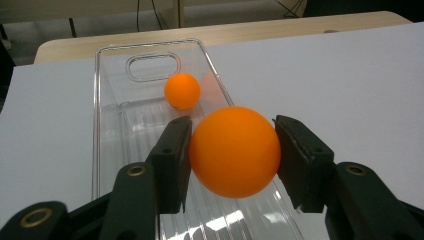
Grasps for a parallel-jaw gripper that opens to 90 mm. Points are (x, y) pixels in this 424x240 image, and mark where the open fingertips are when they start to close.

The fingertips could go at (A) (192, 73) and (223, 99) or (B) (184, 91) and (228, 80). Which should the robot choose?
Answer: B

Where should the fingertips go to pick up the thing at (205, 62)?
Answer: [[150, 96], [224, 75]]

